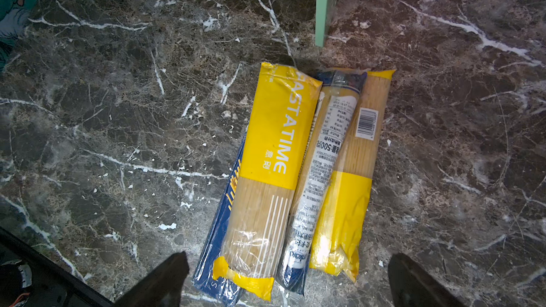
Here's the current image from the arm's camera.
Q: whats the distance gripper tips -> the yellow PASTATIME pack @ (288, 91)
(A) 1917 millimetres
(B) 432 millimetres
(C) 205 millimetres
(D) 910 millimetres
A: (C) 205 millimetres
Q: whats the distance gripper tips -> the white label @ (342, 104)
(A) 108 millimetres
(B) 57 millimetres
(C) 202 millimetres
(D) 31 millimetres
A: (C) 202 millimetres
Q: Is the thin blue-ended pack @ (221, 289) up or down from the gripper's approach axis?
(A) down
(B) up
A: (A) down
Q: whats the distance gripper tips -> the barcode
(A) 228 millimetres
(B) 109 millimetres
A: (A) 228 millimetres
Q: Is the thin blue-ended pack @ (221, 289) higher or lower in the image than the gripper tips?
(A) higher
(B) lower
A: (B) lower
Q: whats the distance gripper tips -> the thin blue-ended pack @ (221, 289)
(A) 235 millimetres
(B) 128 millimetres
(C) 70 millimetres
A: (A) 235 millimetres
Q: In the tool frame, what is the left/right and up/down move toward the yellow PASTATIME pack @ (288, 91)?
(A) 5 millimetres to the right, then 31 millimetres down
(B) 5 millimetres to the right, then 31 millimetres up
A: (B) 5 millimetres to the right, then 31 millimetres up
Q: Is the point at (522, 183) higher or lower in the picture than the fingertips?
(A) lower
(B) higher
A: (B) higher
